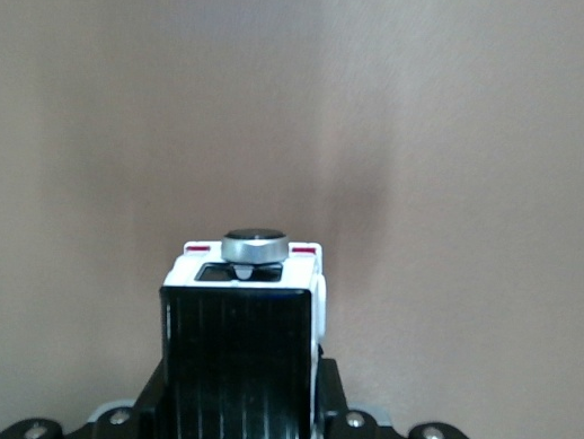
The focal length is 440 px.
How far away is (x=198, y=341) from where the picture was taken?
0.121 metres

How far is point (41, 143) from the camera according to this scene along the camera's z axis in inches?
7.16

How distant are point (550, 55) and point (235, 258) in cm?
14.9

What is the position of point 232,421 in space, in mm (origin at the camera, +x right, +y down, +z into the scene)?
(-17, 57, 122)

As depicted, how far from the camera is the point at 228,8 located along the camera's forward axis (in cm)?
17.5

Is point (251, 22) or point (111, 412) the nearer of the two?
point (111, 412)

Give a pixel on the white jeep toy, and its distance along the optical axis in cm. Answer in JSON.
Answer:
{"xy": [242, 340], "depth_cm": 12.0}

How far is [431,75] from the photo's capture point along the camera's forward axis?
0.177 m

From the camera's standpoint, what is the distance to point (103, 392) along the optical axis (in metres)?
0.192

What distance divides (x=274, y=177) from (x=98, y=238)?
0.264ft

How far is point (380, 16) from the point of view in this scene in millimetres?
175

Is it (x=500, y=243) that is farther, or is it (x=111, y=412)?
(x=500, y=243)

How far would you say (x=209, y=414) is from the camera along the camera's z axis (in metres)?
0.122

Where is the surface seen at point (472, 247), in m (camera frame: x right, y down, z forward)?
(0.075, 0.012, 0.183)

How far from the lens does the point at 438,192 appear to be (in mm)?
181

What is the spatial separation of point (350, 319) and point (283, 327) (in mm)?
74

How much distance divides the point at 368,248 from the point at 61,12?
0.525 ft
